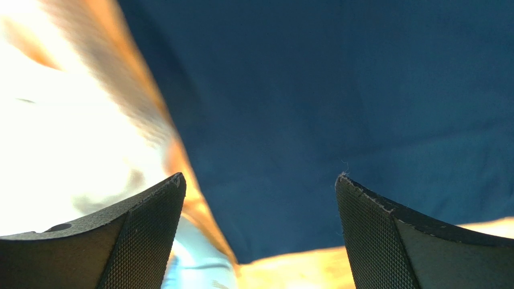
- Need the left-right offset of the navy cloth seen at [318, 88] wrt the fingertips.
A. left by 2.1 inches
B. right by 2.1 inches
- B.
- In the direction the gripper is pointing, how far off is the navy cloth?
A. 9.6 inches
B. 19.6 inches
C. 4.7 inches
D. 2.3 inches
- C.
